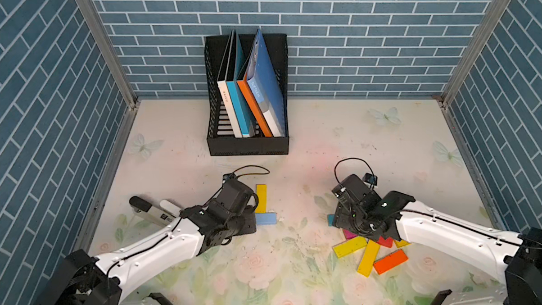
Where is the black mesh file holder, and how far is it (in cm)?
(247, 102), 92.0 cm
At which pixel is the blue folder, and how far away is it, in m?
(268, 93), 0.965 m
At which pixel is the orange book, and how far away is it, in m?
(266, 133), 1.013 m
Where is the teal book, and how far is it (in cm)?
(239, 100), 89.8 cm
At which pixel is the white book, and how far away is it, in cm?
(224, 88), 86.0 cm
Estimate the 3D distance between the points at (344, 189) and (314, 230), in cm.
28.9
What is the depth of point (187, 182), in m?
1.011
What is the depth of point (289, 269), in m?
0.853
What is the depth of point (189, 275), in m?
0.843
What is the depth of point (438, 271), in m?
0.847
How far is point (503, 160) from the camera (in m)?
0.978
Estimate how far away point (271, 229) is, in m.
0.915
